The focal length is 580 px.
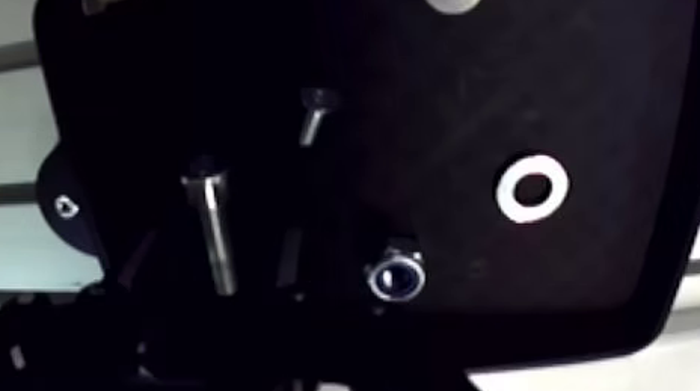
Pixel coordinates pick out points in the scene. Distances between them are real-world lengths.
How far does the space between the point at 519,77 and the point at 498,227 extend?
0.05 meters

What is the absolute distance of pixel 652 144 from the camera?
171 millimetres

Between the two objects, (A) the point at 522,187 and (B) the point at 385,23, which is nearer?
(B) the point at 385,23

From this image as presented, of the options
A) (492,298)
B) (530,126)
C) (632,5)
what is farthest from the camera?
(492,298)

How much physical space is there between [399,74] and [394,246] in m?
0.06

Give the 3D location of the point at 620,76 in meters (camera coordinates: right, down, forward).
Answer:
(0.082, -0.036, 0.159)

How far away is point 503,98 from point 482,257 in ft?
0.19

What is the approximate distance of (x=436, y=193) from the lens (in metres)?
0.18

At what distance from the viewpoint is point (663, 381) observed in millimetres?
227

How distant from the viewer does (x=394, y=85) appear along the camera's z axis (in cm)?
16.1

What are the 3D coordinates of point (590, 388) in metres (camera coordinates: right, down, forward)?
(0.105, 0.084, 0.226)

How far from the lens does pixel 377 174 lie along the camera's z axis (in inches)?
6.91

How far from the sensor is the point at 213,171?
0.16 meters

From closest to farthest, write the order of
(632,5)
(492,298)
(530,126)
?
1. (632,5)
2. (530,126)
3. (492,298)

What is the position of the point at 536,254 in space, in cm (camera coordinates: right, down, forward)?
(6.5, 2.0, 19.3)

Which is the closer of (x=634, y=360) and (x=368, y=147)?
(x=368, y=147)

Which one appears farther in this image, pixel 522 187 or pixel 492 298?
pixel 492 298

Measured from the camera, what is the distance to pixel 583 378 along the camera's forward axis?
0.729 feet

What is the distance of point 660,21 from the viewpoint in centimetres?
14.9

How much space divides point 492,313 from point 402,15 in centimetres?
11.5

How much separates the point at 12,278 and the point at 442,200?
6.64 inches

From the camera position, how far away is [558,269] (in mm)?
197

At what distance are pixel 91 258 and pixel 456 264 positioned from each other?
13.1 cm
